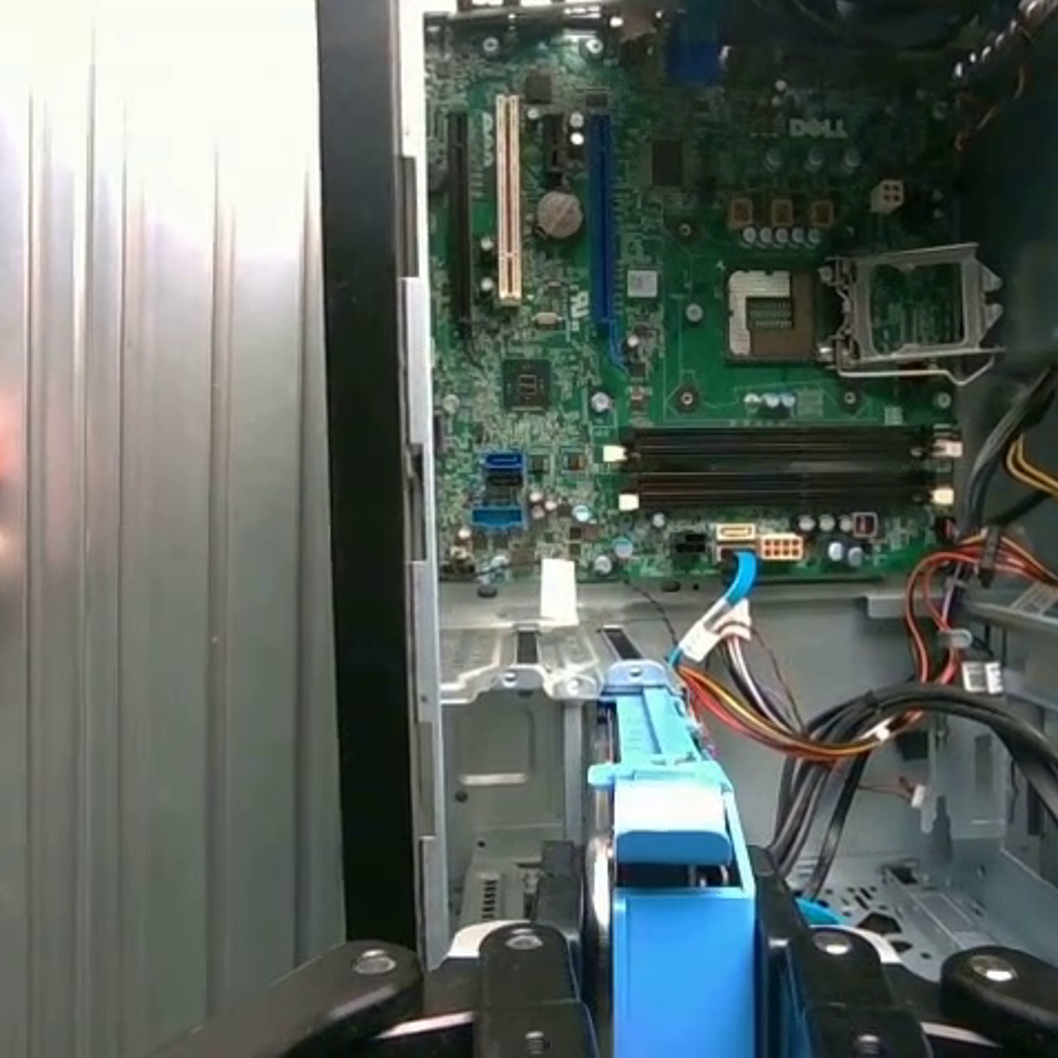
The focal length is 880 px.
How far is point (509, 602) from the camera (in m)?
0.394
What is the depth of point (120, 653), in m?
0.394
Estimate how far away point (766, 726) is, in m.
0.349
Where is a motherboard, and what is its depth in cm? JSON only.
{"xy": [713, 313], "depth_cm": 39.0}
